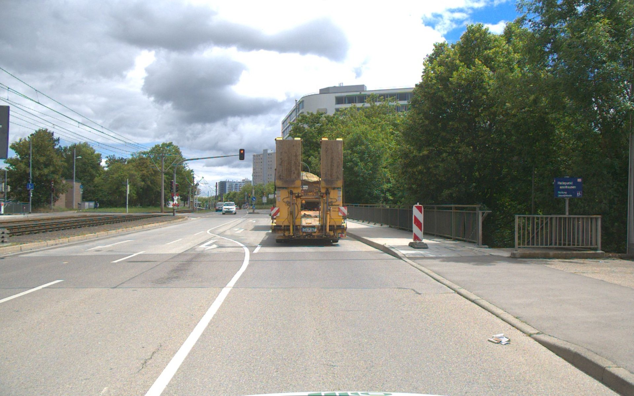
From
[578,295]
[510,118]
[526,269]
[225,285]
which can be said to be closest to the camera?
[578,295]

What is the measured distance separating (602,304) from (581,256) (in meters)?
7.34

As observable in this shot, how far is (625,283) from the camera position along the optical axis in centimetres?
934

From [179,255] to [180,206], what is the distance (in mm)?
38531

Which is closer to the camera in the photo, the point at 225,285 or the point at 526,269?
the point at 225,285

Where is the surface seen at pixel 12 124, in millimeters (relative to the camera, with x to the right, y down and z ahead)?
(-9222, -1990, 15880)

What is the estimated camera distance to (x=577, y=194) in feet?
46.8

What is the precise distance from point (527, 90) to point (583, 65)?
17.1 ft

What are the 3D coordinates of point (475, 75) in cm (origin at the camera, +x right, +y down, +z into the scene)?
(606, -450, 2108)

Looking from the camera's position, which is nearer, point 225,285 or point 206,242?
point 225,285

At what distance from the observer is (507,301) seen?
7.89 metres

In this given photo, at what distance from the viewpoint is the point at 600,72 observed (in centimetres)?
1362

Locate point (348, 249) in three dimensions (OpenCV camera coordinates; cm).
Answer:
(83, 165, 1677)

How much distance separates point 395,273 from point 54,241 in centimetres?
1333

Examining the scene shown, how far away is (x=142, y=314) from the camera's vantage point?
7146 mm

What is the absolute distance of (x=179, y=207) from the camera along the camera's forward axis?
170 ft

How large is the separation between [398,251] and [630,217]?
659 cm

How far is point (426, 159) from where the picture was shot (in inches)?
898

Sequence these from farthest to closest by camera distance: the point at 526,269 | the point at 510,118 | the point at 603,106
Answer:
the point at 510,118 → the point at 603,106 → the point at 526,269

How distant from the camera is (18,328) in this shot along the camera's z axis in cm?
631

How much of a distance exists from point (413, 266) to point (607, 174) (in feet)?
23.2

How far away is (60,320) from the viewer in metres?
6.79

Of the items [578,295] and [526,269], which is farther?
[526,269]
